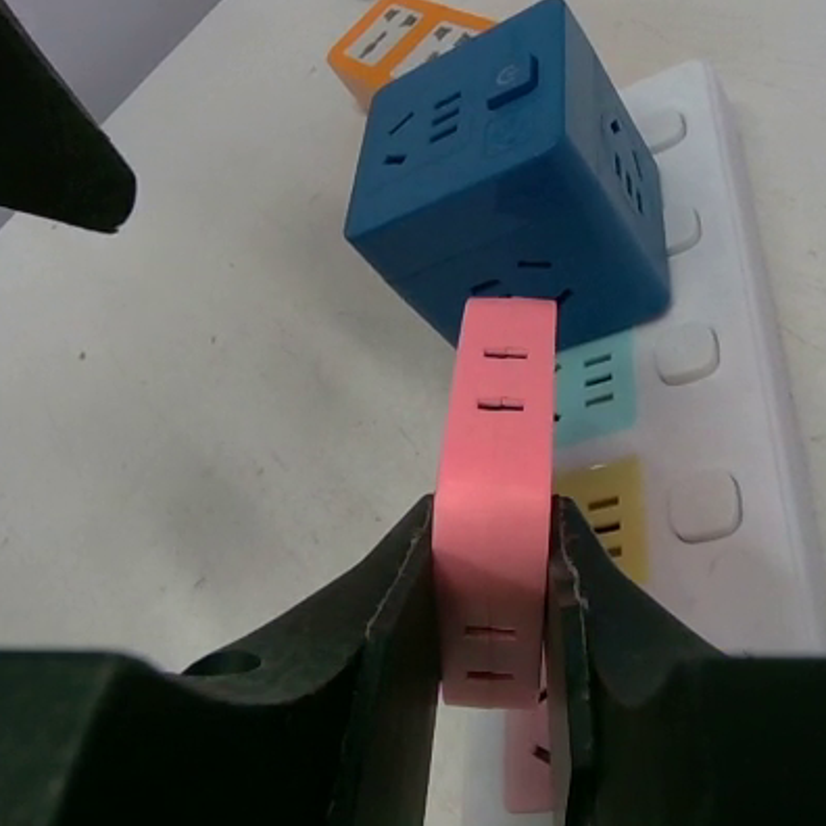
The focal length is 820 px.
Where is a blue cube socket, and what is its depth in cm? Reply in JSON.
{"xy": [505, 172], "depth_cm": 17.0}
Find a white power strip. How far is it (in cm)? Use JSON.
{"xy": [683, 401], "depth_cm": 19.4}
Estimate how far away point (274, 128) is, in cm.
45.3
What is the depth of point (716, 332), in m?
0.20
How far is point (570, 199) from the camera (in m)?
0.17
